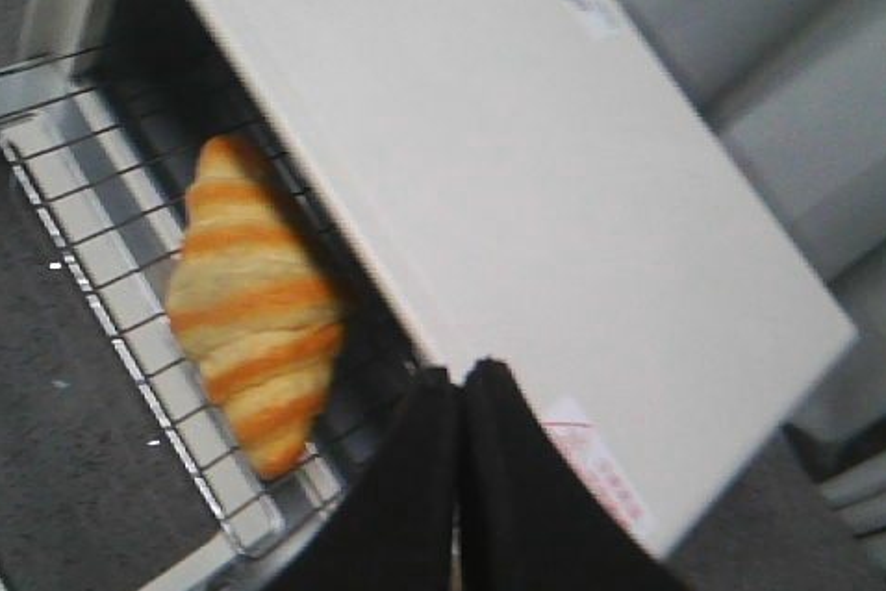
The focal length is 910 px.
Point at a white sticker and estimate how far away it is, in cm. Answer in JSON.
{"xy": [568, 427], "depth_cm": 31.1}
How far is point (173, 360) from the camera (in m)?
0.42
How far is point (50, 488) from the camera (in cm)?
41.0
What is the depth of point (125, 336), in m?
0.42
